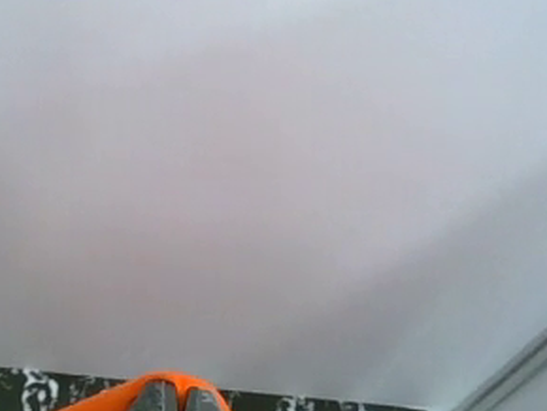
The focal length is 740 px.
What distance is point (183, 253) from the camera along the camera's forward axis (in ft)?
2.433

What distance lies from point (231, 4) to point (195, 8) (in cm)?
2.7

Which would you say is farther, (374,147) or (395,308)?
(395,308)

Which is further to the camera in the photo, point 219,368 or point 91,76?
point 219,368

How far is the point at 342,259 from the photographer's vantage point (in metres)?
0.812

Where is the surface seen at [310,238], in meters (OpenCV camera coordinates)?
(0.037, 0.036, 0.774)

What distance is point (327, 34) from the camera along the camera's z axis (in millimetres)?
614

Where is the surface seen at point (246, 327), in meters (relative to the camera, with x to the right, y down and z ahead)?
(-0.033, 0.143, 0.857)

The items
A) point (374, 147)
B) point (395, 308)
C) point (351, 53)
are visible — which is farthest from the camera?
point (395, 308)

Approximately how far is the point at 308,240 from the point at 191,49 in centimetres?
26.4

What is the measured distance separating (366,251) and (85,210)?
31.2cm

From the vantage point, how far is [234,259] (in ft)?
2.519

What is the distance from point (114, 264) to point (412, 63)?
1.096ft

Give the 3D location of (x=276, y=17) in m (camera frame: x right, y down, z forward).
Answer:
(0.000, -0.142, 0.590)

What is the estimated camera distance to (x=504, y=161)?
0.771m

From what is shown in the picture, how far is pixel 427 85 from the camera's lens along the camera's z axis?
2.221 ft

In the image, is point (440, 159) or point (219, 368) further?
point (219, 368)

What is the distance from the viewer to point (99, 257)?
71.5cm

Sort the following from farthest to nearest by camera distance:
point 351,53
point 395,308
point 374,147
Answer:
point 395,308
point 374,147
point 351,53

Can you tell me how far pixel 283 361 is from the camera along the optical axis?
92.5cm

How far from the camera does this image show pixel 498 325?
0.985m

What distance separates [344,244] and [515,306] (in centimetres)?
29.9

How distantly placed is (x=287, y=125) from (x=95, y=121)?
0.168m
